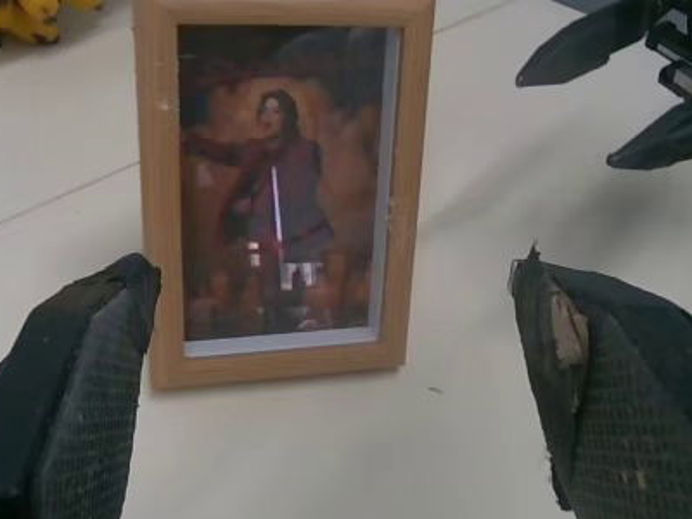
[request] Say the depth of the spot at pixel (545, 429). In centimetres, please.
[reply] 9.6 cm
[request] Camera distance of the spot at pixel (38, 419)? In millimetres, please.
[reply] 62 mm
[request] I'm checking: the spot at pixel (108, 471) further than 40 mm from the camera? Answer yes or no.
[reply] yes
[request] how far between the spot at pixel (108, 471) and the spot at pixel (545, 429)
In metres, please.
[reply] 0.057 m
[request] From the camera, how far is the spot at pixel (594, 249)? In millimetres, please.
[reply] 408 mm
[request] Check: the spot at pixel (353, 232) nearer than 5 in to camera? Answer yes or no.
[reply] no
